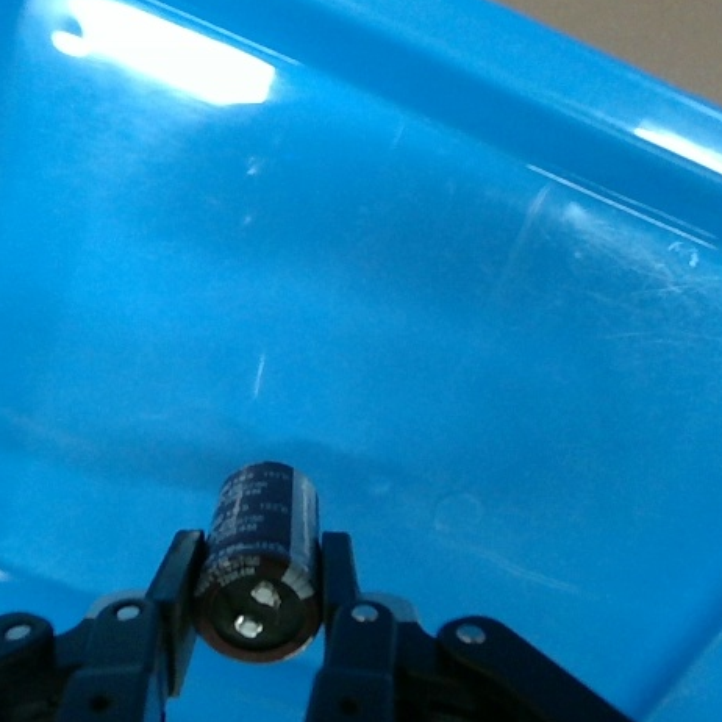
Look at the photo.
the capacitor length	50 mm
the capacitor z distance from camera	133 mm
